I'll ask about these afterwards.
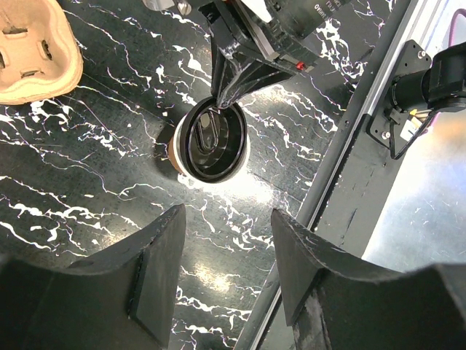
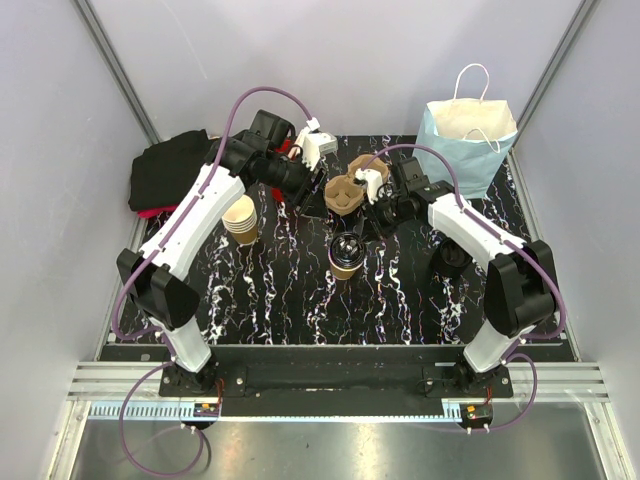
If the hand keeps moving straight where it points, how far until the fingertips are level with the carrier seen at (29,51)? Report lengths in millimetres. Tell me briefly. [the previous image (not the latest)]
Roughly 217 millimeters ahead of the tips.
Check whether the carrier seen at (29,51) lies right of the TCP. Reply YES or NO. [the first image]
NO
